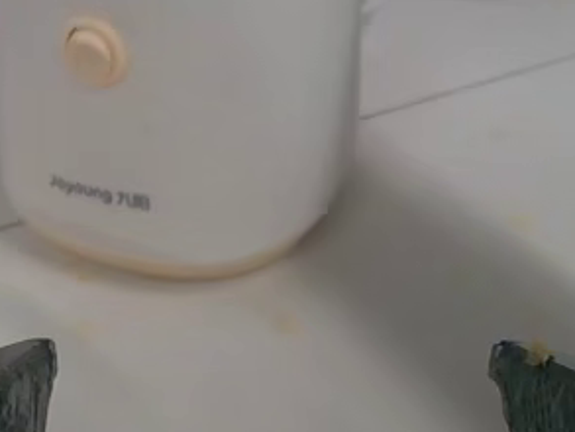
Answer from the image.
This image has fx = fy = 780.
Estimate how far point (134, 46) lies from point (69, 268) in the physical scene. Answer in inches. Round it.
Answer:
4 in
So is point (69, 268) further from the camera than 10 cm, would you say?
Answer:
yes
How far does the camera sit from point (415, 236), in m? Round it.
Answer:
0.30 m, roughly.
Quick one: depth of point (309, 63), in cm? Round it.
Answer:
Looks like 25 cm.
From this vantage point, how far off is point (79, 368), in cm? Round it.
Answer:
Maybe 23 cm.
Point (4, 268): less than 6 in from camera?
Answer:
no
